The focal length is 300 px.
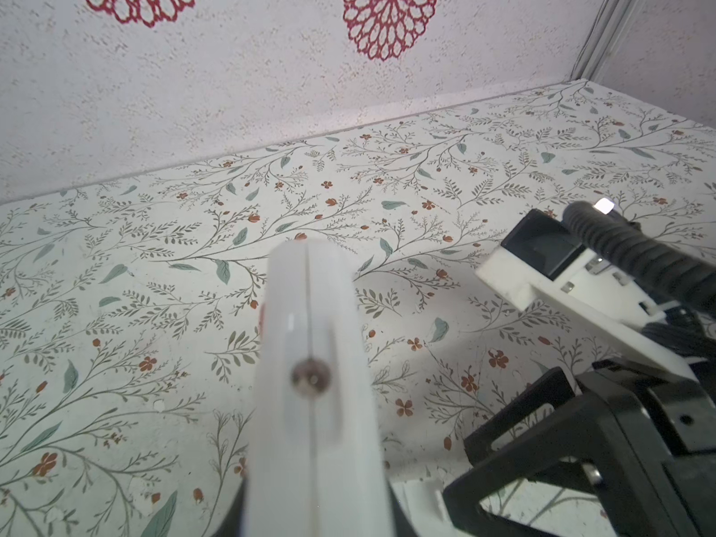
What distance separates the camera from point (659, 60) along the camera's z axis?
62.3 cm

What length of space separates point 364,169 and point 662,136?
45.7cm

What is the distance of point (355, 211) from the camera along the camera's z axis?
15.65 inches

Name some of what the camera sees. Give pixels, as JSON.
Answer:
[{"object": "white remote control", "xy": [313, 326]}]

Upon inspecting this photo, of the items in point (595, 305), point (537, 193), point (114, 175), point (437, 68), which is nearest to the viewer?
point (595, 305)

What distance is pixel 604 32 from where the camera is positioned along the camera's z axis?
66.1 cm

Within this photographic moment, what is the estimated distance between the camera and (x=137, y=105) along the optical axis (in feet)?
1.388

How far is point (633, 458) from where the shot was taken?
113mm

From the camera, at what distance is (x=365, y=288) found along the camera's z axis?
31.8 centimetres

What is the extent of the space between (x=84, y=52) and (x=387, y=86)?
1.565 ft

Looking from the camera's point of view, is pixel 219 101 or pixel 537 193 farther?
pixel 219 101

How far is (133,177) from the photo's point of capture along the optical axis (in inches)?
17.16

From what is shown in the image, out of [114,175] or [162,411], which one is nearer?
[162,411]

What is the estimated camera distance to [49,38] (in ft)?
1.101

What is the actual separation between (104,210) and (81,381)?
25.1 cm

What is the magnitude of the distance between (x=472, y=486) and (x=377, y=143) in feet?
1.533

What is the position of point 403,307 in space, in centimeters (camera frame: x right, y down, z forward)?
(4.2, 3.6, 30.6)

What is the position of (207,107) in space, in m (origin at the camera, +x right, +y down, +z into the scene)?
(-0.251, -0.250, 0.468)
